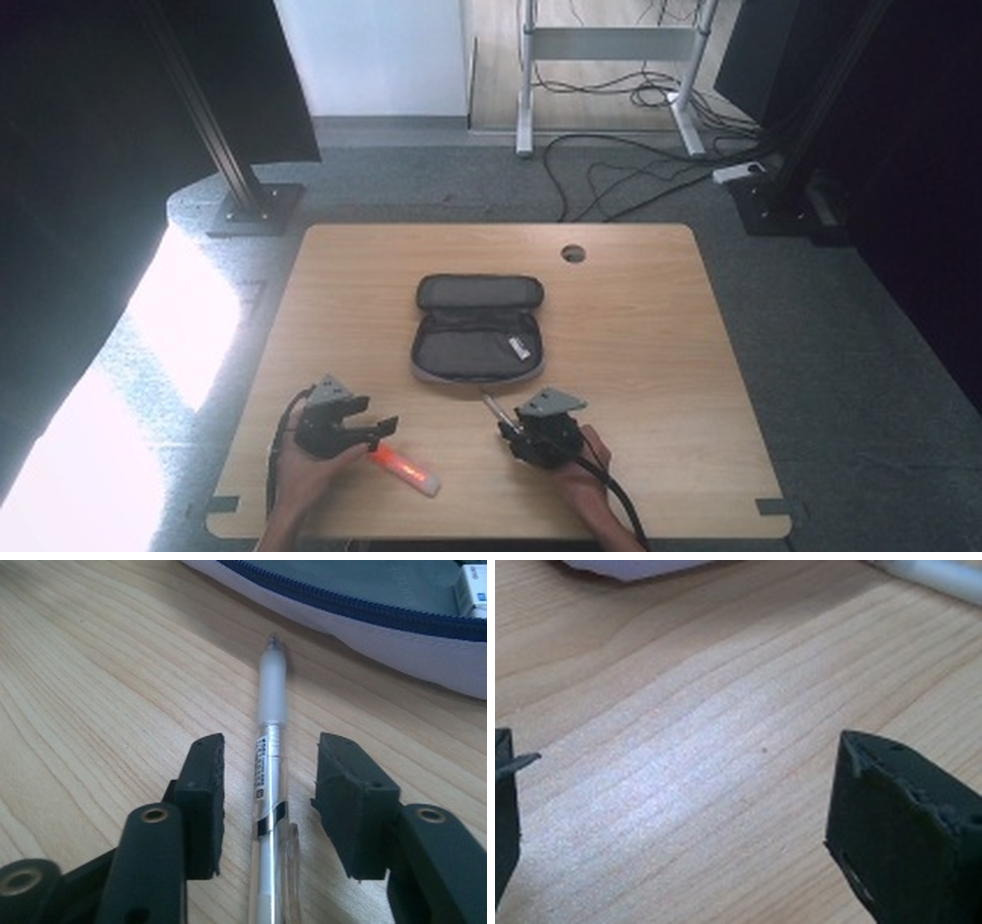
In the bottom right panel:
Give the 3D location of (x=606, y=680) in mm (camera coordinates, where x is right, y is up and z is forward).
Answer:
(-39, 18, 153)

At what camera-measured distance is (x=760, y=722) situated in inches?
6.47

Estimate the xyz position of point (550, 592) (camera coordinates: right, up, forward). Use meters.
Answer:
(-0.060, 0.048, 0.164)

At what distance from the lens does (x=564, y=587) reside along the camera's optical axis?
167 mm

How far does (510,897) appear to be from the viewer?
11.2 cm

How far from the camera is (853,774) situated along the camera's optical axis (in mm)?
99

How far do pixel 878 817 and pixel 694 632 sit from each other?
0.103m

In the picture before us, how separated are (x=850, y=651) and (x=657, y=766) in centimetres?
8.7

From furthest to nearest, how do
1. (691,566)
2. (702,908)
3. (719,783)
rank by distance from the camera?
(691,566)
(719,783)
(702,908)

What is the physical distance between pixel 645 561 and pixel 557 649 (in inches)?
1.52

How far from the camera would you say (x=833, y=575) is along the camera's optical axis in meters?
0.214

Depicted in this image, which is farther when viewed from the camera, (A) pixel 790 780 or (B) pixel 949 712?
(B) pixel 949 712

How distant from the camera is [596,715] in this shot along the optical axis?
146 millimetres

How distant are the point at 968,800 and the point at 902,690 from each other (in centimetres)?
11.3

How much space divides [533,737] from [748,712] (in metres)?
0.065

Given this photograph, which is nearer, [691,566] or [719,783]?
[719,783]

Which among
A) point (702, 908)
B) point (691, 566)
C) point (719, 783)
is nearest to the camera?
point (702, 908)

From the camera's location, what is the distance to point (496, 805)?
0.279 ft

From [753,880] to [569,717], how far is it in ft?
0.217

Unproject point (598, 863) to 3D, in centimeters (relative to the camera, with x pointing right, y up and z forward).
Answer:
(-3.4, -3.0, 12.4)

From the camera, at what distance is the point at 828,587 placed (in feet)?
0.688

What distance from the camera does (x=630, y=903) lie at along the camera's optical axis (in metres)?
0.122

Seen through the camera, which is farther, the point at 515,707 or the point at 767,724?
the point at 767,724
